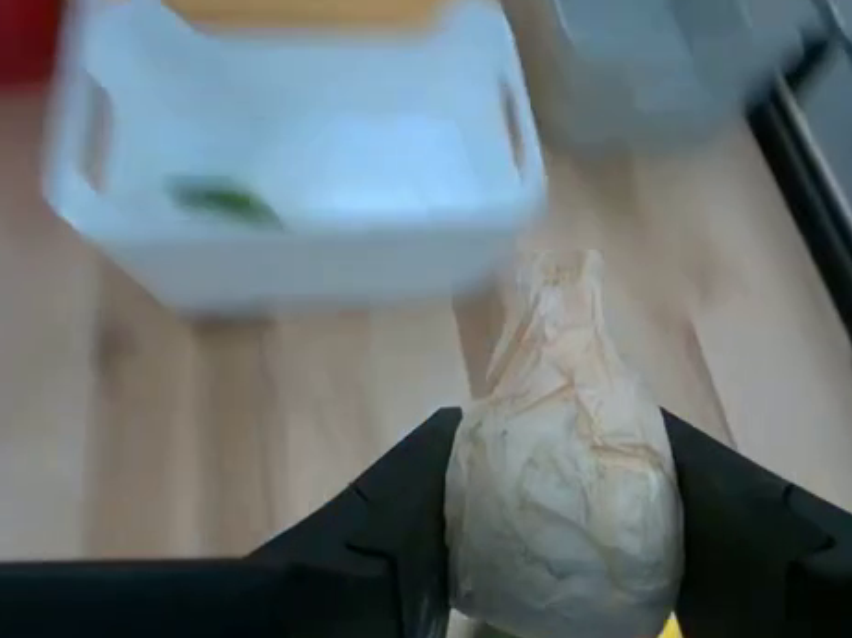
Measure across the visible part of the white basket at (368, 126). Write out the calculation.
Real span: about 20.0 cm
Edge pixels: (50, 155), (540, 158)
Span in the image = sqrt((540 - 50)^2 + (158 - 155)^2) = 490 px
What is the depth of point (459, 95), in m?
0.355
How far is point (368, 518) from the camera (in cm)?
6.6
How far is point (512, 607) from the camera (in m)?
0.083
